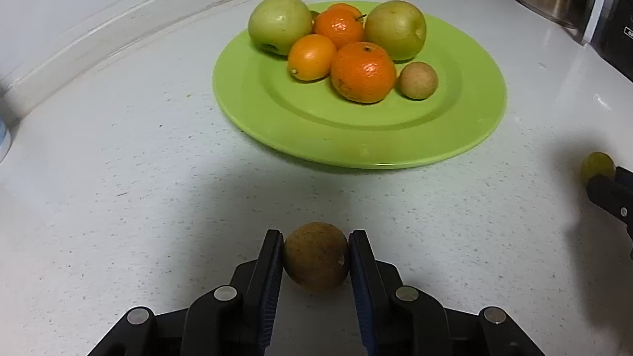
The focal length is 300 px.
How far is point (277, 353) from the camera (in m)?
0.104
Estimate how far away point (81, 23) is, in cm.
25.2
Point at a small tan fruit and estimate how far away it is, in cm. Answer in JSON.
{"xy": [417, 81], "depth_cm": 17.8}
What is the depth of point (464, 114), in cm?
16.7
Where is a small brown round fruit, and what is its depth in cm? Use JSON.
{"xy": [316, 263], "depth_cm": 10.2}
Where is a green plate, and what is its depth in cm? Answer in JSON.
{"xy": [463, 125], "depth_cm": 15.9}
